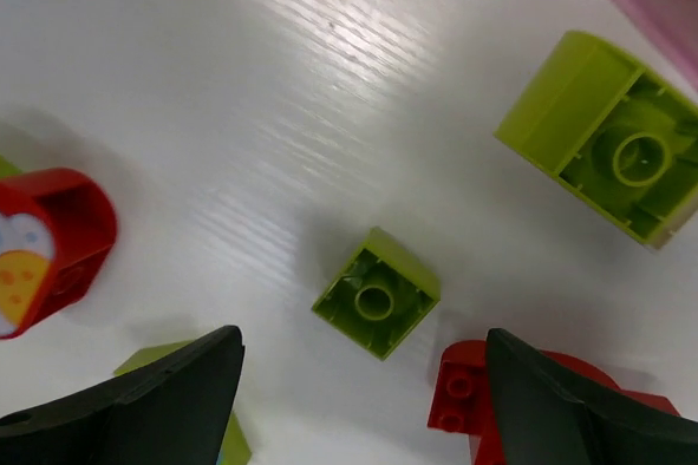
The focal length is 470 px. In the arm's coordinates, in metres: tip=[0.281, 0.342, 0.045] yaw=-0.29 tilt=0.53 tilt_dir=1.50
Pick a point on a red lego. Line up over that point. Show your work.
Red lego: at (53, 217)
Spot straight below the gripper: (367, 322)
Error right in the image ≈ -0.104 m
Error up in the image ≈ 0.035 m
Image right, in the arm's axes = (cos(yaw), sin(yaw)) = (cos(-0.29), sin(-0.29)) = (0.958, -0.286)
Image up, in the arm's axes = (-sin(yaw), cos(yaw)) = (0.286, 0.958)
Move = error right · image right + error up · image up = -0.104 · (0.958, -0.286) + 0.035 · (0.286, 0.958) = (-0.090, 0.063) m
Goal = tip + move = (0.281, 0.342) + (-0.090, 0.063) = (0.191, 0.405) m
Length of the move = √((-0.090)² + 0.063²) = 0.110 m
Lined up before the move (within 0.02 m)? 0.110 ≥ 0.02, so no
